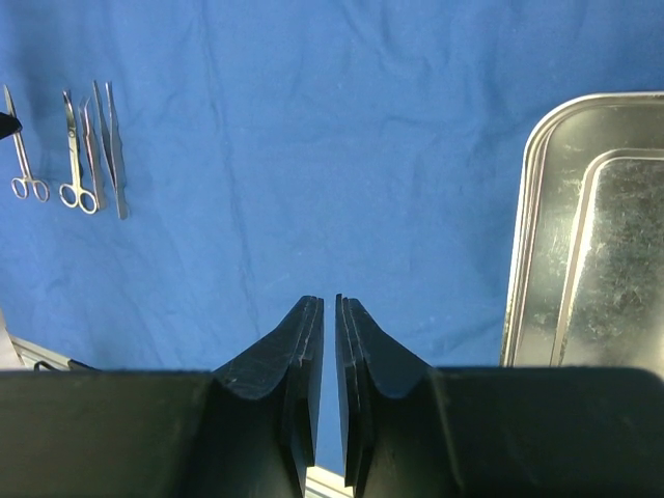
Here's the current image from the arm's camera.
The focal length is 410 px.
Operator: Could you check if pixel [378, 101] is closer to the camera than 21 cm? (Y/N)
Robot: N
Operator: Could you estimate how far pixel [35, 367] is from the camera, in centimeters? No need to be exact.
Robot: 66 cm
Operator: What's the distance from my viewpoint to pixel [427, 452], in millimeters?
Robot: 38 mm
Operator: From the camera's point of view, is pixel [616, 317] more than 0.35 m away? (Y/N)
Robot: N
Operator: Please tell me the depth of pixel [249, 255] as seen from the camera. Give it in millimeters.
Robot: 380 mm
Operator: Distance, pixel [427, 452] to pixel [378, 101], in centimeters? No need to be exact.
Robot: 26 cm
